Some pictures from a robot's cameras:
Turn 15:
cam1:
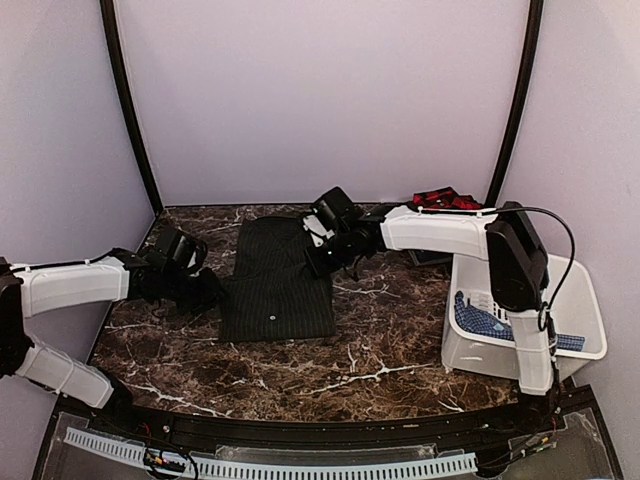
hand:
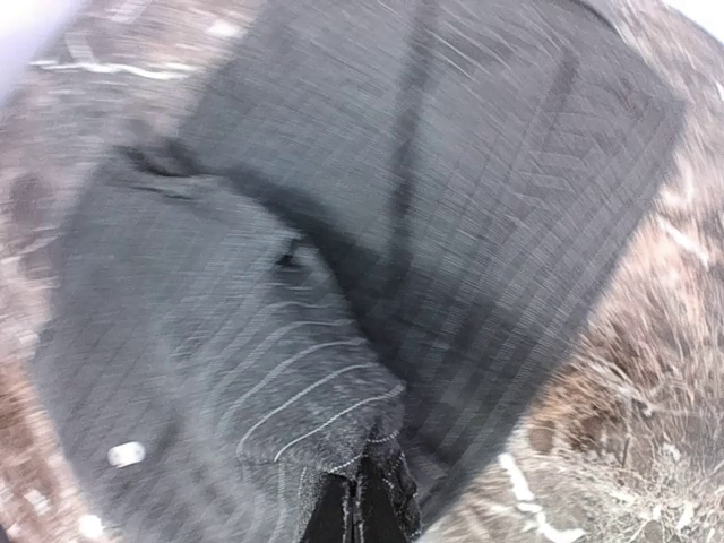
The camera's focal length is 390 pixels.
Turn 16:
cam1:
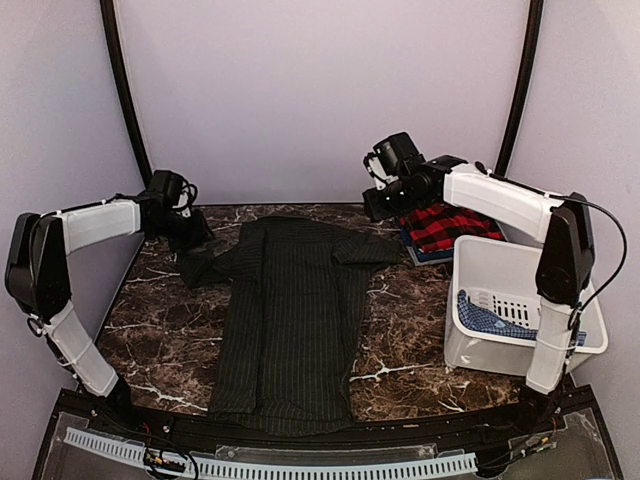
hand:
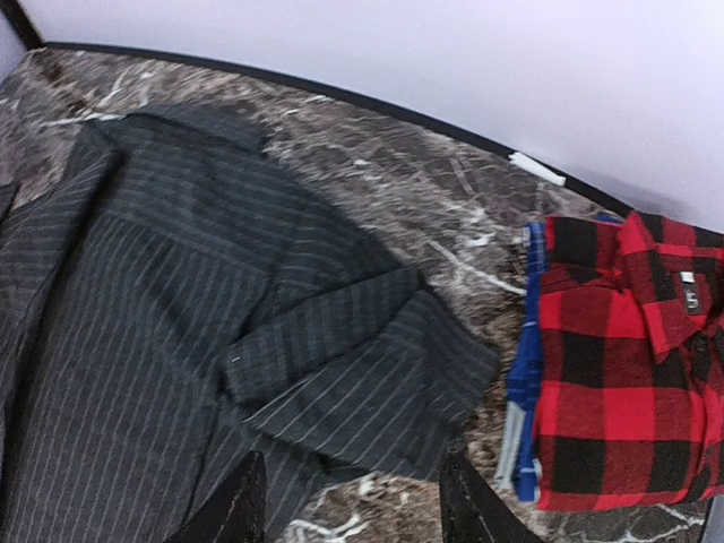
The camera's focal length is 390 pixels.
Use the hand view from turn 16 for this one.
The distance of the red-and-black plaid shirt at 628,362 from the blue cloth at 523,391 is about 82 mm.
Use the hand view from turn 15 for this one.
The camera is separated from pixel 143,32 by 264 mm.
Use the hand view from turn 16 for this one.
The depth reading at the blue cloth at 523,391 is 258 mm.
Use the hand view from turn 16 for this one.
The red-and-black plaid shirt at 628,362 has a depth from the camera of 218 mm.
